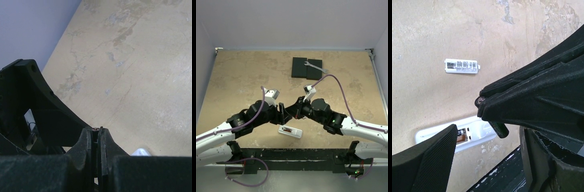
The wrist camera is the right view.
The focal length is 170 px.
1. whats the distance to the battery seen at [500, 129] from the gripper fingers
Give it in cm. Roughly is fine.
Close to 2 cm.
